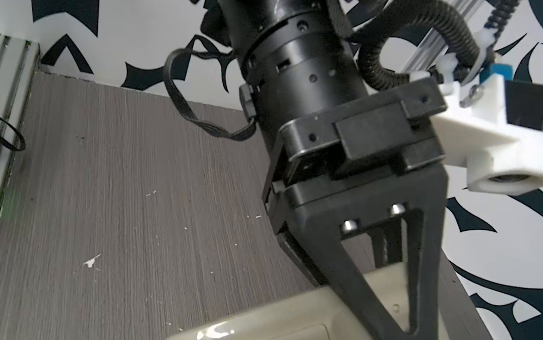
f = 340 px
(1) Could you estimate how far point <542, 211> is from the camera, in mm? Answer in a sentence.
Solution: Seen from the camera, point <542, 211> lies at a depth of 576mm.
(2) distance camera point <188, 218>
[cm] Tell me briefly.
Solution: Looking through the camera, point <188, 218> is about 46.0cm away.
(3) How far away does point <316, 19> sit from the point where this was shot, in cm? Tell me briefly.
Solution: The z-distance from the camera to point <316, 19> is 17.6cm.
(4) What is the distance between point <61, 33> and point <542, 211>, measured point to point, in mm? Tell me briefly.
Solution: A string stretched from point <61, 33> to point <542, 211> would measure 825mm.
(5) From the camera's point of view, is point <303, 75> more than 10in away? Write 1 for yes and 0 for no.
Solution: 0
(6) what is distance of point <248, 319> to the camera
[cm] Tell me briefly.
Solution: The range from the camera to point <248, 319> is 14.9cm.
